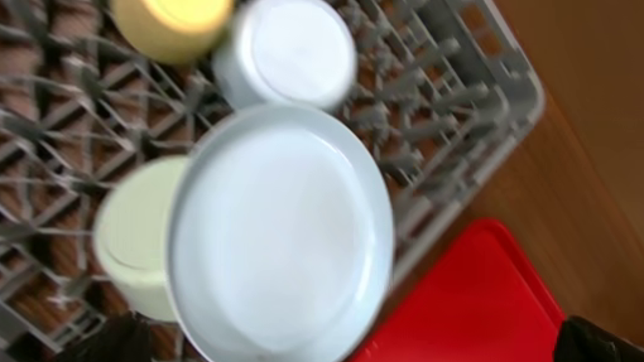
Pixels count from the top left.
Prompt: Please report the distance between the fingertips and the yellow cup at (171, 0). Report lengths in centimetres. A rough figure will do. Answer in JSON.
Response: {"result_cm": 24}

